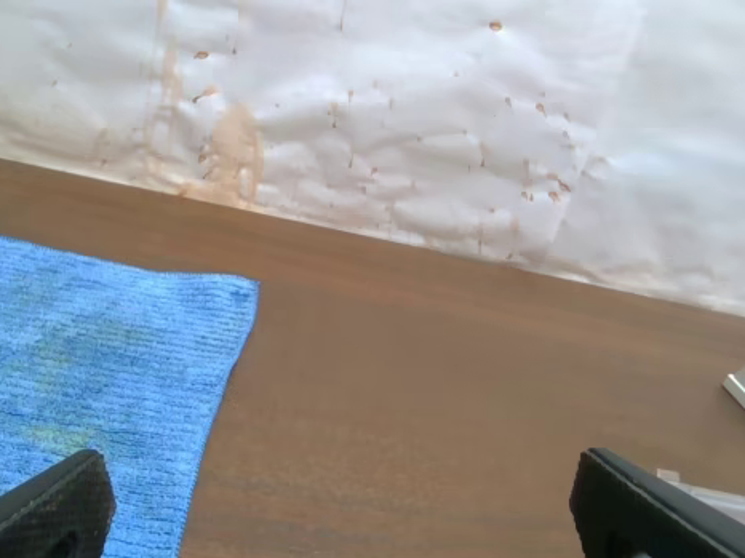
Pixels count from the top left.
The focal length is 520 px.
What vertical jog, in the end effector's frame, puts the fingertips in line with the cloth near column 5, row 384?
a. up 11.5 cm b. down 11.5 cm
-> b
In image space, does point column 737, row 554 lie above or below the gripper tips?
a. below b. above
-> a
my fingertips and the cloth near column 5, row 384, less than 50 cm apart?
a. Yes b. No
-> a
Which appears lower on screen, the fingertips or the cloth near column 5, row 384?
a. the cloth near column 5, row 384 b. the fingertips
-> b
